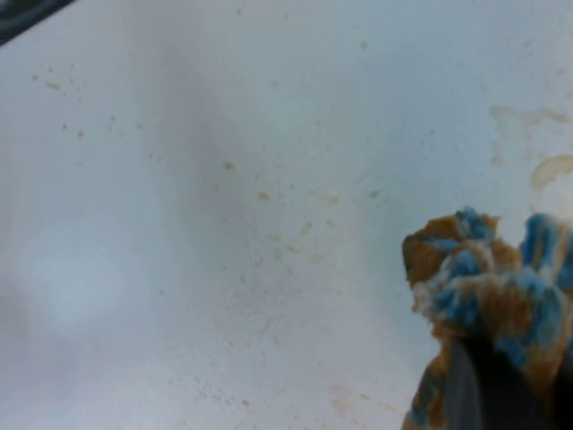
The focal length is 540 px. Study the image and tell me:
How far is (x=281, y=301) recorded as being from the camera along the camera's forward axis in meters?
0.23

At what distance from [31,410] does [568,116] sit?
0.26 metres

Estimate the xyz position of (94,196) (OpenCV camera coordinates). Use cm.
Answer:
(-9.4, -1.3, 27.8)

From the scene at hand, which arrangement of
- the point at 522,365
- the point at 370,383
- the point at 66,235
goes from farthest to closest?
1. the point at 66,235
2. the point at 370,383
3. the point at 522,365

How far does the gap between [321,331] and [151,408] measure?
0.08 meters

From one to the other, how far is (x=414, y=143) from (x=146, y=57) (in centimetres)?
15.3

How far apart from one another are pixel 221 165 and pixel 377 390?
12.1 centimetres

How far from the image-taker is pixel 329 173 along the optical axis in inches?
9.20

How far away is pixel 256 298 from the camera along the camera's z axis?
23.1 cm

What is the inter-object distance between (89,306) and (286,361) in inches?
4.07

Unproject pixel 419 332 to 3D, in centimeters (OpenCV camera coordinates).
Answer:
(5.3, 4.2, 20.5)

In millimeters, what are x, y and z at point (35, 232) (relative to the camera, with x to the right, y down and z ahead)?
(-128, 6, 285)

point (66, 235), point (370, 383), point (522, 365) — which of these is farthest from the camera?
point (66, 235)

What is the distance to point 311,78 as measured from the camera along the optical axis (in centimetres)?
24.9

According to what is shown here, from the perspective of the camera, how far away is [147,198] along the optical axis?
265 millimetres

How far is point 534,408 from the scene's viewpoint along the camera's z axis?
82 millimetres

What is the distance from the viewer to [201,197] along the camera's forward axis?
0.25 m

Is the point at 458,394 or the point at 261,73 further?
the point at 261,73

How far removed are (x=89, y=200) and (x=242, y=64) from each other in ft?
0.34

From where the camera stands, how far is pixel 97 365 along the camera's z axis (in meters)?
0.25

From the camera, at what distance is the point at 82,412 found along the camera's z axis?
0.810 ft

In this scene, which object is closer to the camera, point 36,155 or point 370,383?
point 370,383

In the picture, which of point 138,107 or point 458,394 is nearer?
point 458,394
